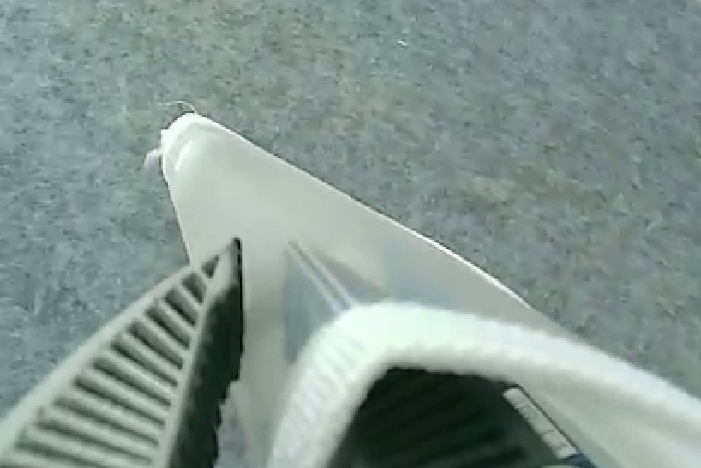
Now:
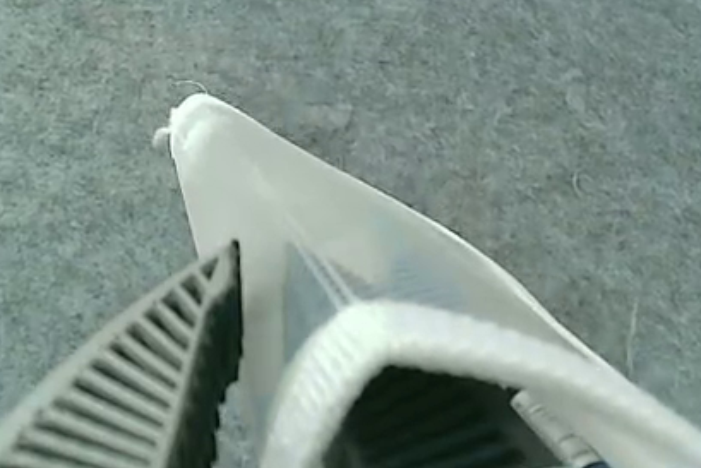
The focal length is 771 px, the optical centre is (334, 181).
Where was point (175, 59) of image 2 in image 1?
[357, 101]
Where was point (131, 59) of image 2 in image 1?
[316, 92]
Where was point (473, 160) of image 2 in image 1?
[620, 263]
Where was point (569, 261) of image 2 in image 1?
[699, 387]
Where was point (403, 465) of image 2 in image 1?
on the gripper
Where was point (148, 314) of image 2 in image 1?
on the gripper
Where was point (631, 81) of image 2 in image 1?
out of view
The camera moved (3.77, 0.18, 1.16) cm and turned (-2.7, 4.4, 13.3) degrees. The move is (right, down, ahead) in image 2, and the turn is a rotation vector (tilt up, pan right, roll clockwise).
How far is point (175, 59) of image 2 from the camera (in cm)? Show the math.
Same point in image 1: (357, 101)
Lens distortion: small
With the camera's turn undone = (357, 101) rotated by (2.7, -4.4, -13.3) degrees = (275, 68)
Shift in x = 275 - 175 = 100 px
Pixels from centre = 275 - 334 = -59 px
Depth = (focal length * move right - pixels from centre * move ahead) / shift = (771 * 3.77 - (-59) * 1.16) / 100 = (2906.67 - (-68.44)) / 100 = 2975.11 / 100 = 29.8 cm
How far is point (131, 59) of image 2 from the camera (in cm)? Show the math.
Same point in image 1: (316, 92)
Lens distortion: small
With the camera's turn undone = (316, 92) rotated by (2.7, -4.4, -13.3) degrees = (232, 68)
Shift in x = 232 - 131 = 101 px
Pixels from centre = 232 - 334 = -102 px
Depth = (focal length * move right - pixels from centre * move ahead) / shift = (771 * 3.77 - (-102) * 1.16) / 101 = (2906.67 - (-118.32)) / 101 = 3024.99 / 101 = 30.0 cm
